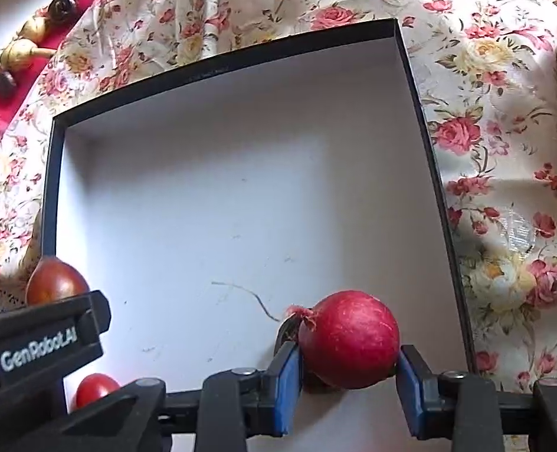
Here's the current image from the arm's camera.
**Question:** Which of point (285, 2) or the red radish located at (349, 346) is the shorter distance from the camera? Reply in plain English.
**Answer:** I'd say the red radish located at (349, 346).

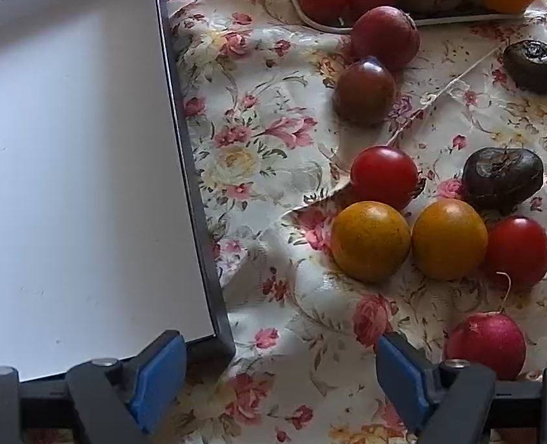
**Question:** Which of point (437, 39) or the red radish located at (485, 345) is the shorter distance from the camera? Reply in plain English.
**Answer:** I'd say the red radish located at (485, 345).

